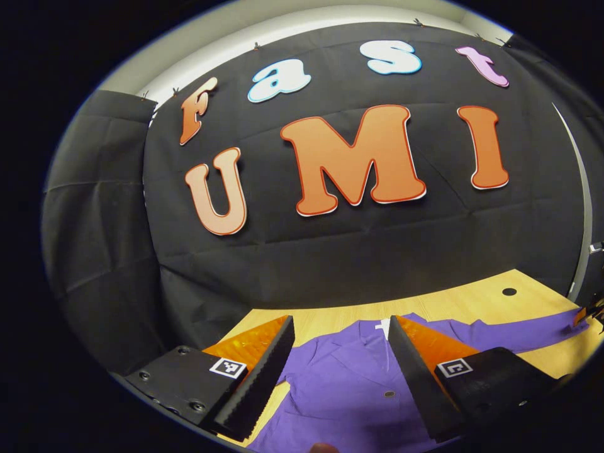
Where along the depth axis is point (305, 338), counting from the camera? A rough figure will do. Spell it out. twenty-nine centimetres
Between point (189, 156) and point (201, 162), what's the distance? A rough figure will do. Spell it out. five centimetres
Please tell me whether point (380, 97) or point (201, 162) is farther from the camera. point (201, 162)
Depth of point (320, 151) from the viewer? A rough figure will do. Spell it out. twenty-nine centimetres
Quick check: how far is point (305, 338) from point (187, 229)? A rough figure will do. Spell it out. thirty-eight centimetres
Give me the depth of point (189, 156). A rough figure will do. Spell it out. thirty-eight centimetres
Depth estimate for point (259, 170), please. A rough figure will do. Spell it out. thirty-three centimetres
